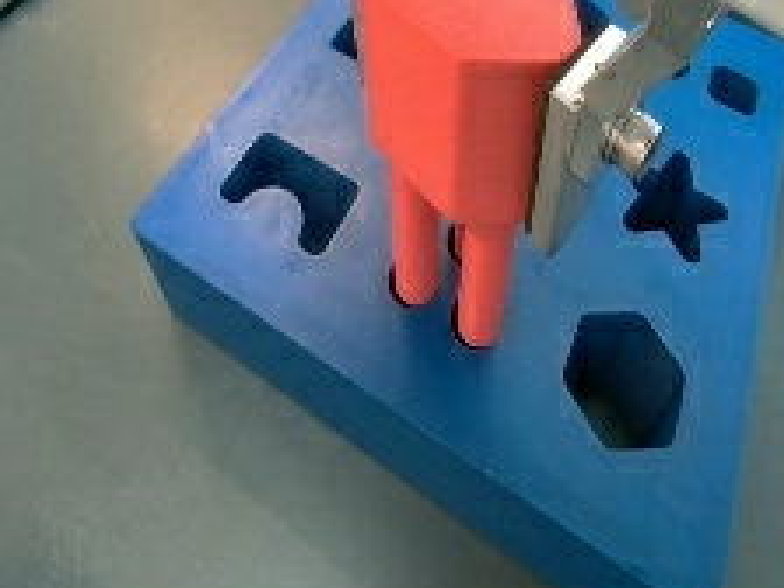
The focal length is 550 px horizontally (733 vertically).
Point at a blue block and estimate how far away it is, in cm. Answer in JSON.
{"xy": [628, 512], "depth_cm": 17.3}
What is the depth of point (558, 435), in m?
0.183
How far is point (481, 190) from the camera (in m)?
0.132
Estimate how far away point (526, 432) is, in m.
0.183
